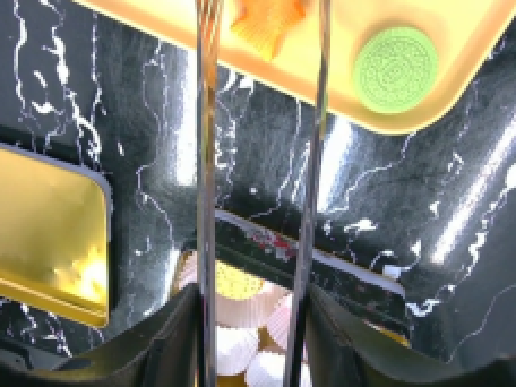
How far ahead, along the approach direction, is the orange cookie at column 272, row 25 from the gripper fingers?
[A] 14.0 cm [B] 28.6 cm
A
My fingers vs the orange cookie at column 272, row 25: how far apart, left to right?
Right: 1.2 cm.
